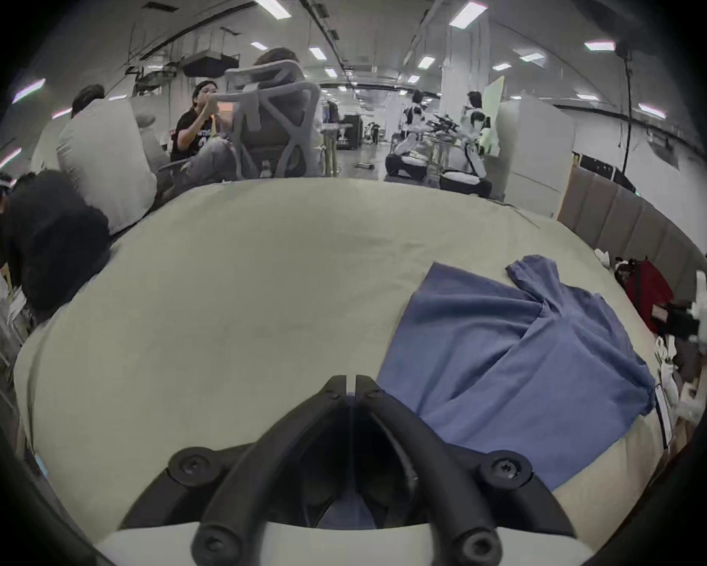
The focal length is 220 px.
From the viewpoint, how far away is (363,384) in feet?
0.33

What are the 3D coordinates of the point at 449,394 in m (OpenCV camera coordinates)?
(0.091, 0.104, 0.177)

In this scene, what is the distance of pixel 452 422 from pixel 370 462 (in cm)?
11.5

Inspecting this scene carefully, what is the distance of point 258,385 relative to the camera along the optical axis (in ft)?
0.60

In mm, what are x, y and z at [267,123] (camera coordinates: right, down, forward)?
(-367, -692, 734)

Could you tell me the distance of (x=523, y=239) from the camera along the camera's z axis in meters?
0.52

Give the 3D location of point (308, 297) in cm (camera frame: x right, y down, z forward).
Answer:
(-5.9, 2.0, 28.4)

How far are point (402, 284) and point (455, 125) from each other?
9.426 ft

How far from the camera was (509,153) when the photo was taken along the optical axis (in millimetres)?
2220

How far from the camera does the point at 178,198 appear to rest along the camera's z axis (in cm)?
74.0

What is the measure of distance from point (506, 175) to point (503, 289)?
3182mm

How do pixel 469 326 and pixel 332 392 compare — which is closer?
pixel 332 392

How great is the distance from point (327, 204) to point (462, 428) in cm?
57.8

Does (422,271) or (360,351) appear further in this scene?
(422,271)

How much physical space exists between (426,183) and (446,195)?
2780 millimetres

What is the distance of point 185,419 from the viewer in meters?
0.14

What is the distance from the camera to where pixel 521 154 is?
2.04m

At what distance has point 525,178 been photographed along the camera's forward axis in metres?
2.21

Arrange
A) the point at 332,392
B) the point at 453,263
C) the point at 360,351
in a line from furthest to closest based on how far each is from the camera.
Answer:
1. the point at 453,263
2. the point at 360,351
3. the point at 332,392

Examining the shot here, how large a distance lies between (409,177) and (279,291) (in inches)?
143.68

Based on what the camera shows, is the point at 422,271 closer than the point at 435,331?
No

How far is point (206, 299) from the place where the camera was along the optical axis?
0.27 metres

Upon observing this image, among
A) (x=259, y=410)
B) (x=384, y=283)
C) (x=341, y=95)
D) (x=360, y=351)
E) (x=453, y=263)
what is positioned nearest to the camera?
(x=259, y=410)
